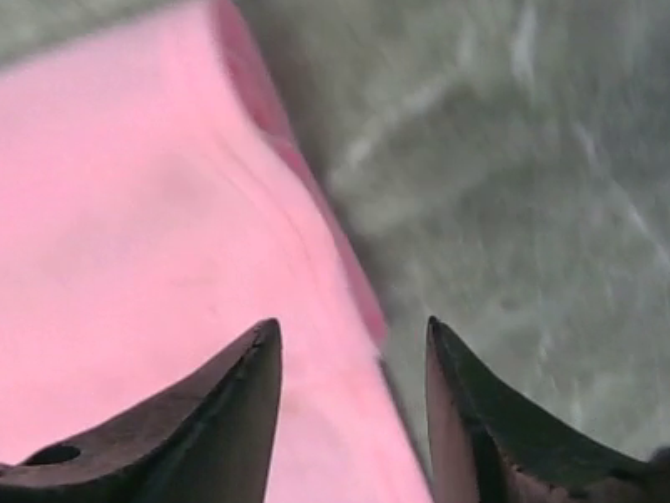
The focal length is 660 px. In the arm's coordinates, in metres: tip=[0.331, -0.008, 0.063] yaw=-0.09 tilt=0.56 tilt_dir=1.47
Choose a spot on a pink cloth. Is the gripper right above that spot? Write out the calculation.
Pink cloth: at (54, 236)
Going straight down, the gripper lands at: (358, 262)
Offset right in the image ≈ -0.092 m
Offset up in the image ≈ 0.009 m
Image right, in the arm's axes = (cos(yaw), sin(yaw)) = (cos(-0.09), sin(-0.09)) = (0.996, -0.090)
Image up, in the arm's axes = (-sin(yaw), cos(yaw)) = (0.090, 0.996)
Move = offset right × image right + offset up × image up = -0.092 × (0.996, -0.090) + 0.009 × (0.090, 0.996) = (-0.091, 0.017) m
Goal = tip + move = (0.331, -0.008) + (-0.091, 0.017) = (0.240, 0.009) m
Length of the move = √((-0.091)² + 0.017²) = 0.093 m
Lined up (within 0.02 m)? 0.093 ≥ 0.02, so no
